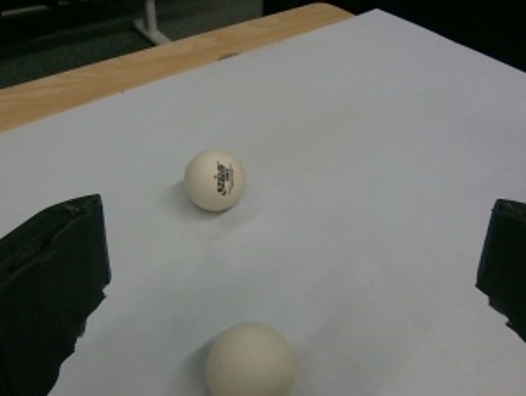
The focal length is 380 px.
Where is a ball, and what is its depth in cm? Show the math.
Location: (215, 173)
Endpoints: (215, 150), (215, 210)
Apparent size = 210 − 150 = 60 px
True size ≈ 3.7 cm
Depth = focal length × true size / apparent size = 380 × 3.7 / 60 = 23.4 cm
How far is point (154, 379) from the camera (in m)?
0.183
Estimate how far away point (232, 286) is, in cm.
22.1
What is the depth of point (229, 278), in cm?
22.5
